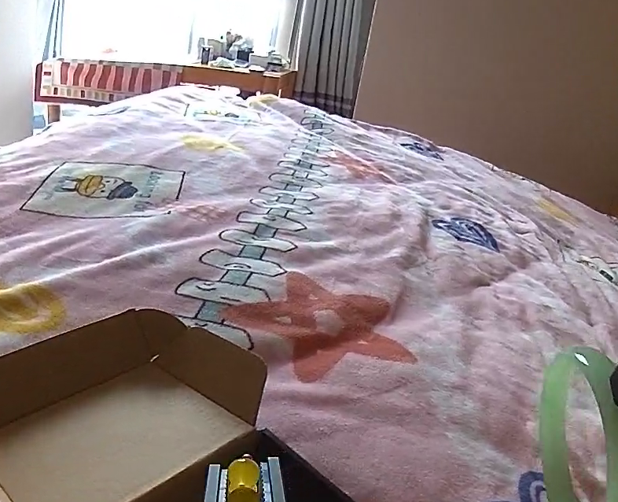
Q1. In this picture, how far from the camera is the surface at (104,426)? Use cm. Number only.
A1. 24.5

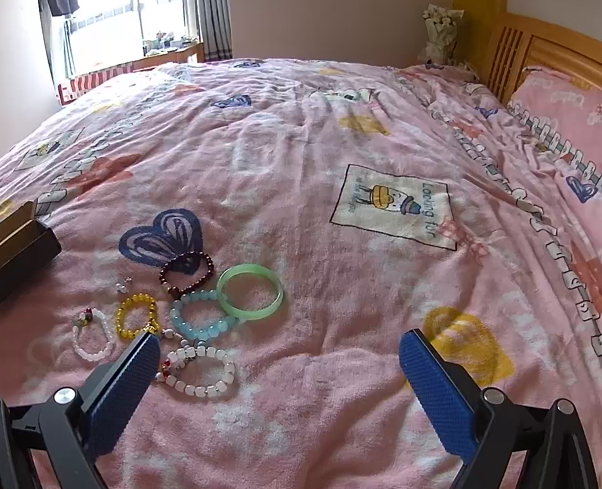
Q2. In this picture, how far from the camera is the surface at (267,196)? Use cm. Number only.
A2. 43.5

